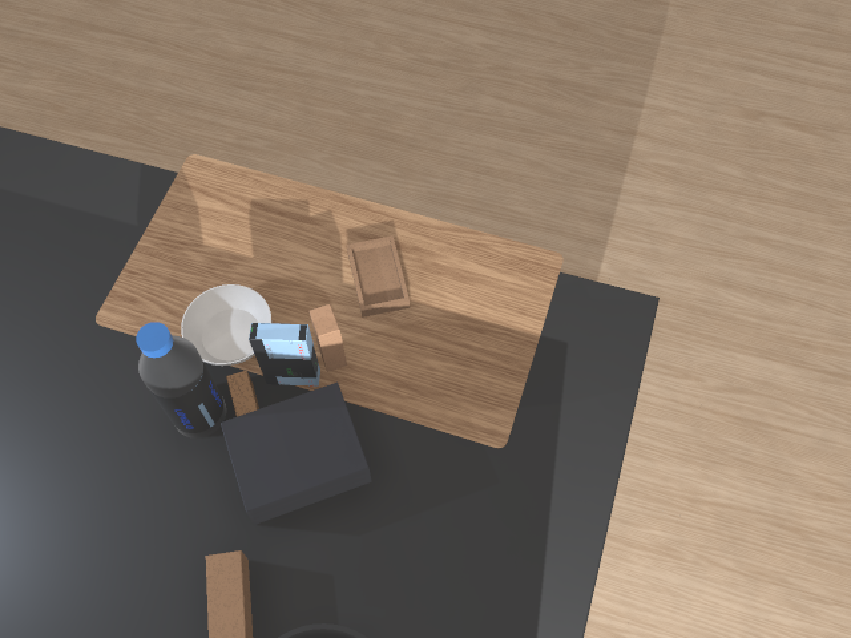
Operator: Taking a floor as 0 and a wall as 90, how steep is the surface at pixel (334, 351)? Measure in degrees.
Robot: Roughly 90 degrees.
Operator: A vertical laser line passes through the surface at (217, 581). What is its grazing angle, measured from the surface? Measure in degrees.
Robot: Roughly 90 degrees.
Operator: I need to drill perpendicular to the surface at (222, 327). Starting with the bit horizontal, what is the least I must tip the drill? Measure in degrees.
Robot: Roughly 90 degrees.
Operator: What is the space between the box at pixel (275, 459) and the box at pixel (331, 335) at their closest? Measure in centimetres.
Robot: Roughly 4 cm.
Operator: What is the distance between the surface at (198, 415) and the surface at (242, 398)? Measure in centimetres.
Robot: Roughly 5 cm.
